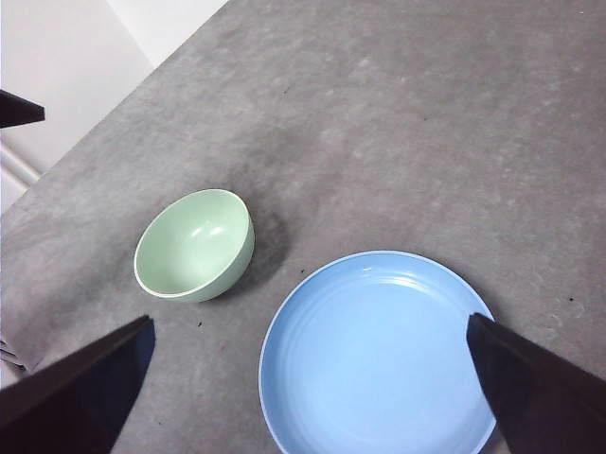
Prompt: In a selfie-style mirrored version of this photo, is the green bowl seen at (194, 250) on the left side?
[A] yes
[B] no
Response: [B] no

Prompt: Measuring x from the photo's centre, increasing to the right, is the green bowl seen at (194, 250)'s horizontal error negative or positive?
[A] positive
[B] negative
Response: [B] negative

